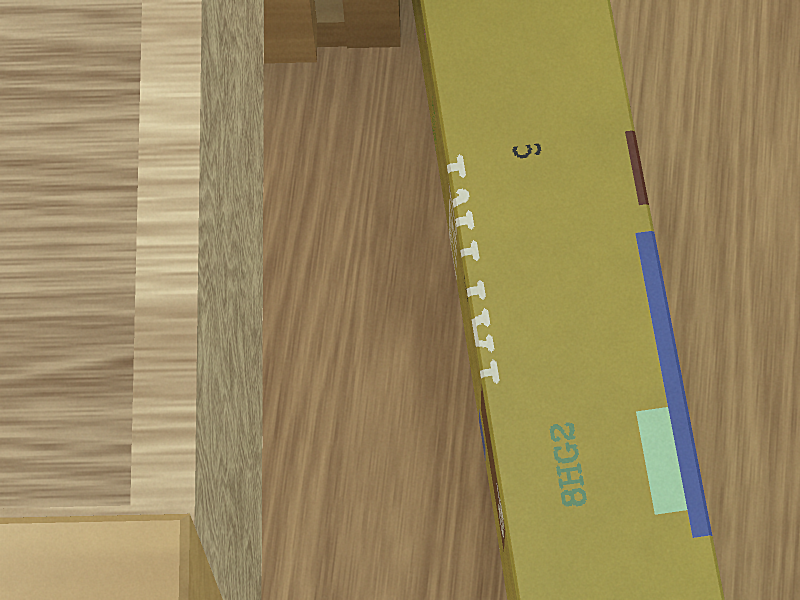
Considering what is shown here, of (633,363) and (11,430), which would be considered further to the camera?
(633,363)

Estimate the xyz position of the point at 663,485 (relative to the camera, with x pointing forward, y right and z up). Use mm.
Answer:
(548, 59, -42)

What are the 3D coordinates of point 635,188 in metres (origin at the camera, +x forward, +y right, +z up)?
(0.573, 0.055, 0.026)

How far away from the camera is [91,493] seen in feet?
1.361

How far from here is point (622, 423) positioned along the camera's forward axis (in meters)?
0.553

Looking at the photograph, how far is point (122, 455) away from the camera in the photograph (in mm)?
417

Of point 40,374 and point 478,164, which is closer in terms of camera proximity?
point 40,374

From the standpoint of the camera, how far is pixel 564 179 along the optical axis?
1.884 ft

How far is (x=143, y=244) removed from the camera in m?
0.315

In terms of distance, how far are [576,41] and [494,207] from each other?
4.7 cm

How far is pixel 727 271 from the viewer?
23.85 inches

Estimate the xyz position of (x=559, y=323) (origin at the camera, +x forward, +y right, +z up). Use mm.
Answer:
(562, 37, -5)

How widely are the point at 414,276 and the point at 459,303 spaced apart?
0.013 metres

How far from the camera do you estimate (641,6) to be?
0.632 m

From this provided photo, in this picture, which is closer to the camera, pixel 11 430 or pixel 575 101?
pixel 11 430

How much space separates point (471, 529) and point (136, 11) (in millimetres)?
187

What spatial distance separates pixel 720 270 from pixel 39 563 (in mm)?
354

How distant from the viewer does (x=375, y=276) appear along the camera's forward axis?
607 millimetres

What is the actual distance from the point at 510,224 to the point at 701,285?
0.201 ft

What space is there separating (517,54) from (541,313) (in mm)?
66

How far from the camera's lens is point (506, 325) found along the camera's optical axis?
1.844 ft
